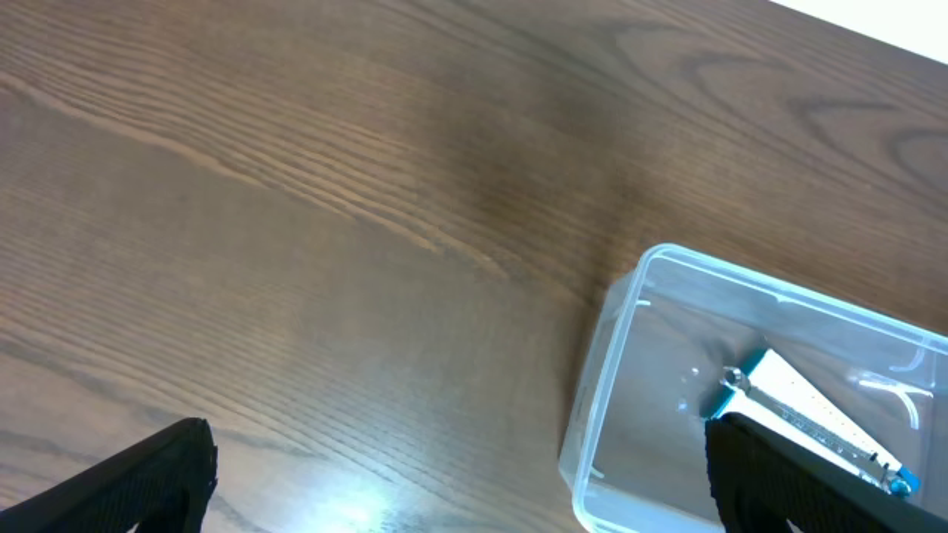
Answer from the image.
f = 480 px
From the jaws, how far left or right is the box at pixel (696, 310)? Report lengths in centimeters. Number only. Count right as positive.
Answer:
+18.4
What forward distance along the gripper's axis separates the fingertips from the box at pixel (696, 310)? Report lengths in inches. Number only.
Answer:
10.8
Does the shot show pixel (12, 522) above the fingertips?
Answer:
no
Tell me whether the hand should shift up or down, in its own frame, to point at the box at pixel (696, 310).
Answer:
down
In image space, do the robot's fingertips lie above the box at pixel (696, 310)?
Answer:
no
